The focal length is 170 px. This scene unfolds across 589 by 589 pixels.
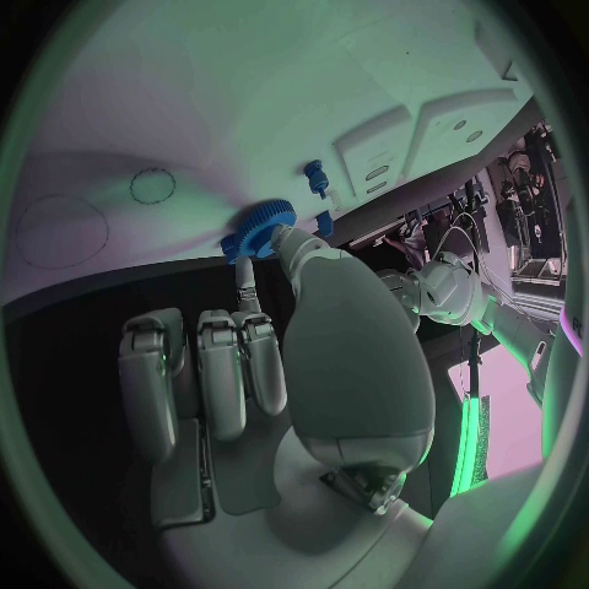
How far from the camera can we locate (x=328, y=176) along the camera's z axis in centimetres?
12.6

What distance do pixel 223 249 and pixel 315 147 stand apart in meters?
0.12

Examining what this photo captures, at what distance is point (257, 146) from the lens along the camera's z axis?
72 millimetres

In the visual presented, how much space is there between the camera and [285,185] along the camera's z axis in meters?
0.12

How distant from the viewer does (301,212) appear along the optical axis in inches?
7.16

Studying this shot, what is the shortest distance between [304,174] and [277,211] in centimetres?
3.2

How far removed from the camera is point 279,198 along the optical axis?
133mm

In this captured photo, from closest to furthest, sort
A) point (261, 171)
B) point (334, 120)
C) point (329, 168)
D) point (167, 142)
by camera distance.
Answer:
point (167, 142) < point (334, 120) < point (261, 171) < point (329, 168)

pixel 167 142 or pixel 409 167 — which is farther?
pixel 409 167

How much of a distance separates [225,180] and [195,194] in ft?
0.06

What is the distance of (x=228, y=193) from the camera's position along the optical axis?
0.10m

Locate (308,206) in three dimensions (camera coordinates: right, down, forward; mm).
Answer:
(20, -77, 172)

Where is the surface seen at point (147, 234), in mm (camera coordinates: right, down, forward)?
(-98, -32, 86)

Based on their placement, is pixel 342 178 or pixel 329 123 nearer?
pixel 329 123

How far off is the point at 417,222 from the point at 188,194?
4.951ft

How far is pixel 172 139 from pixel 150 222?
54 millimetres

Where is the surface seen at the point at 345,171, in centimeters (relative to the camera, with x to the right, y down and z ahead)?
(4.8, -8.6, 12.5)

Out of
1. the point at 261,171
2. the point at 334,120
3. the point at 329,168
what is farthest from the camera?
the point at 329,168

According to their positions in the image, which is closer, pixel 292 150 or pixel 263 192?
pixel 292 150

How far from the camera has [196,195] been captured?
8.4 cm

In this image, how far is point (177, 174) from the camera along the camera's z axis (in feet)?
0.20

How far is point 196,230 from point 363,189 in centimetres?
16.5

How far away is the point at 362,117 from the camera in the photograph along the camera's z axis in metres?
0.07
